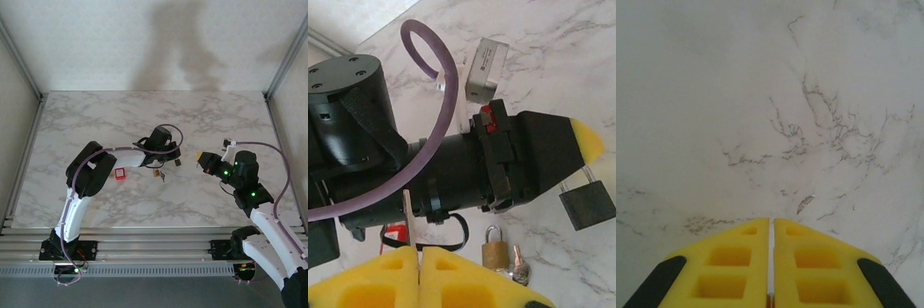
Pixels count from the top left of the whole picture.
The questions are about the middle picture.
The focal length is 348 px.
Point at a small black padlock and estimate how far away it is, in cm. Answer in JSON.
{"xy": [589, 201], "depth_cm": 25.7}
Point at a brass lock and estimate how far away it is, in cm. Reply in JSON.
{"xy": [493, 251], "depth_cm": 31.1}
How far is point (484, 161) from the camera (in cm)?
22.4
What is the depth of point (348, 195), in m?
0.230
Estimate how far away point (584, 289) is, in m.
0.250
